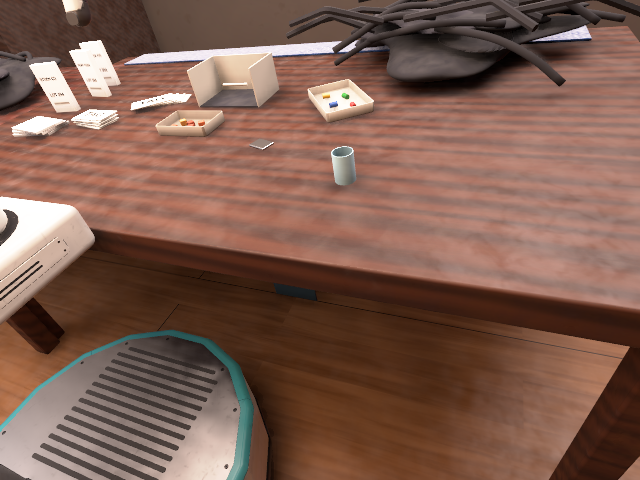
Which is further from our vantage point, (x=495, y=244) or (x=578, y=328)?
(x=495, y=244)

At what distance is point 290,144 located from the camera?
0.794m

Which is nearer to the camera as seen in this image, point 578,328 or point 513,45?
point 578,328

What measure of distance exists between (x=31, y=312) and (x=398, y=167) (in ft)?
4.458

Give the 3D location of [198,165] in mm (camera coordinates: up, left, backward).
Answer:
(149, 244, -782)

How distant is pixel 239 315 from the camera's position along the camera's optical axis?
4.659ft

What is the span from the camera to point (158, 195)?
71.1cm

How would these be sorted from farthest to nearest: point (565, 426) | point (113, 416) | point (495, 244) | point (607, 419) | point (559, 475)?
point (565, 426), point (113, 416), point (559, 475), point (607, 419), point (495, 244)

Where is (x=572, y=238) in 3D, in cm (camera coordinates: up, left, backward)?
(0.2, -31.0, -47.8)

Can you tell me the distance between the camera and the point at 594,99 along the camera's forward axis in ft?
2.463

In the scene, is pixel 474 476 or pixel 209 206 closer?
pixel 209 206

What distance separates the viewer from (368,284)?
0.504m

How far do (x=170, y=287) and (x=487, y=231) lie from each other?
1378 mm

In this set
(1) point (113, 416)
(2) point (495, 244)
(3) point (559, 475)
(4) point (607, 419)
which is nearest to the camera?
(2) point (495, 244)

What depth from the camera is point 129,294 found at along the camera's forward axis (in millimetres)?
1594

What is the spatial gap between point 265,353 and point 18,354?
3.095ft

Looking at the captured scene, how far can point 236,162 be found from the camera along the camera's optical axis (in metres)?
0.767

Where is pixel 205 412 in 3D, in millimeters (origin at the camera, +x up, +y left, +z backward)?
(-385, 255, -869)

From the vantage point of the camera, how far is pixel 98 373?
993 mm

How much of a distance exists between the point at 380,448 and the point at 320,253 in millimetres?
723

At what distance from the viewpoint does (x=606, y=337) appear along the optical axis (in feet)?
1.391

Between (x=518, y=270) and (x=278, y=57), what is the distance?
1.152 meters

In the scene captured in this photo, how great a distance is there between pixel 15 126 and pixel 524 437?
1581 millimetres
